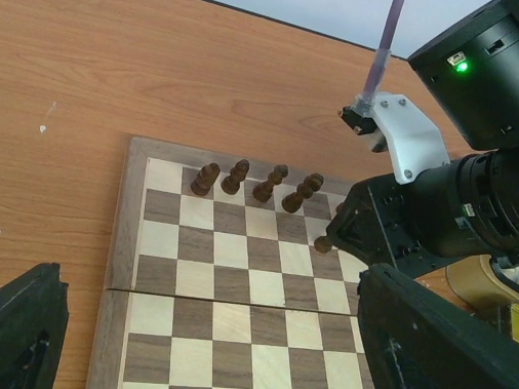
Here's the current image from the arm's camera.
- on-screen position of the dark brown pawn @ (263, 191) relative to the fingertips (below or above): above
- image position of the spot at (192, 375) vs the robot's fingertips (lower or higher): lower
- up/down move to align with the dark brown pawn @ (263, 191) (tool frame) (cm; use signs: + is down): 12.4
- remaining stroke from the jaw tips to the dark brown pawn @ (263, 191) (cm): 24.9
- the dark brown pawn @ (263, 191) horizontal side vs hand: right
